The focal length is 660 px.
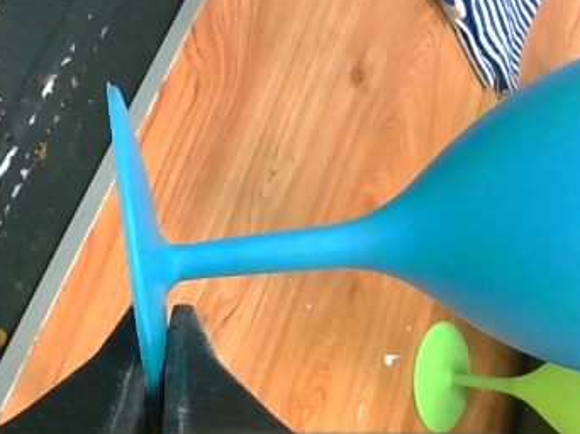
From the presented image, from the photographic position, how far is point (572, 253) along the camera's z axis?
0.420 ft

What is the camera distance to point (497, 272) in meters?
0.13

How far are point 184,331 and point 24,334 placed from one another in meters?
0.14

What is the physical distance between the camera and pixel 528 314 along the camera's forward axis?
5.37 inches

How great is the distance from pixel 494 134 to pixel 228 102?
0.20 metres

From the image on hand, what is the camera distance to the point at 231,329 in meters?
0.32

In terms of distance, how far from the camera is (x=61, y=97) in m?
0.25

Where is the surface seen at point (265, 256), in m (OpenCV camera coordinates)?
(-0.005, 0.008, 0.137)

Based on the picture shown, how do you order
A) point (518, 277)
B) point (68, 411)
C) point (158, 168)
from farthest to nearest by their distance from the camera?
point (158, 168) > point (518, 277) > point (68, 411)

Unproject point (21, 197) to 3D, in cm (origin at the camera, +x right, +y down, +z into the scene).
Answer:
(-10.1, -0.7, 23.7)

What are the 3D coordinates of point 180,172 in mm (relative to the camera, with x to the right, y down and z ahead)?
(-50, -20, 296)

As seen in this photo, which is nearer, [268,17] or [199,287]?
[199,287]

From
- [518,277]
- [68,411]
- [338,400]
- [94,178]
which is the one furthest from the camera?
[338,400]

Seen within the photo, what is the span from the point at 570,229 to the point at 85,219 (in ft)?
0.61

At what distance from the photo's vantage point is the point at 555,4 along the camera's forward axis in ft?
2.14

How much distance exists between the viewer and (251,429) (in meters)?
0.08

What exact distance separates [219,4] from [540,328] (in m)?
0.24

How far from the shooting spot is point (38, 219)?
9.56 inches

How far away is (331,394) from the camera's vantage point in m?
0.37

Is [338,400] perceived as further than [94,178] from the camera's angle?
Yes

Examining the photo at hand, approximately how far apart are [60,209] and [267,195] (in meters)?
0.12

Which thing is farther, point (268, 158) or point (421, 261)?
point (268, 158)

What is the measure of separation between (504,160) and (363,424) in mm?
291
